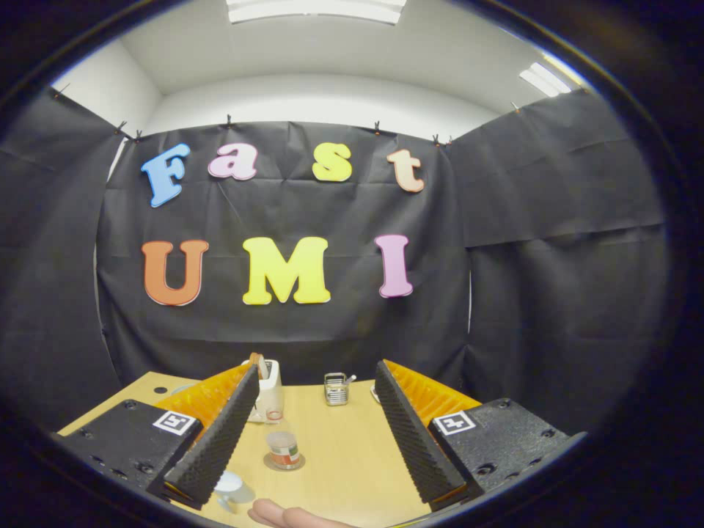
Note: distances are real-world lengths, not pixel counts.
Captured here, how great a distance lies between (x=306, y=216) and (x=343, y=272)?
304 mm

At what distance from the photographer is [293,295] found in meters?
0.890

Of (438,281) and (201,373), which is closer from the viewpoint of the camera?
(201,373)

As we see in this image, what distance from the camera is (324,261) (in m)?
0.944

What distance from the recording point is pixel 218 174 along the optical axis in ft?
2.893

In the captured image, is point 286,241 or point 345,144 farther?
point 345,144

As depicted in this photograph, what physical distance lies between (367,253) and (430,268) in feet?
1.056

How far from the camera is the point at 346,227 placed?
998 millimetres

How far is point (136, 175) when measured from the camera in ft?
2.461

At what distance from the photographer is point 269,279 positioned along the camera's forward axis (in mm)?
875

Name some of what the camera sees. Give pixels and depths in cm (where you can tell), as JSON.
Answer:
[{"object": "white toaster", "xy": [269, 400], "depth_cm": 50.1}, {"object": "red-and-green label", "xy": [283, 454]}]

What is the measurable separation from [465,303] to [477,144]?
37.80 inches

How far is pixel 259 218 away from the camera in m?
0.905

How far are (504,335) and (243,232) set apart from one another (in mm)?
1260

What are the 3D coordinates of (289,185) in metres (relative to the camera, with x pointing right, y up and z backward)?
(-0.260, 0.393, -0.961)

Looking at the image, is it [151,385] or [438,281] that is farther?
[438,281]

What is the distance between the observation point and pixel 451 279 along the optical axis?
1.094 metres

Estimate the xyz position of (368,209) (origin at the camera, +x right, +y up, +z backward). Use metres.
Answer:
(0.077, 0.275, -1.034)
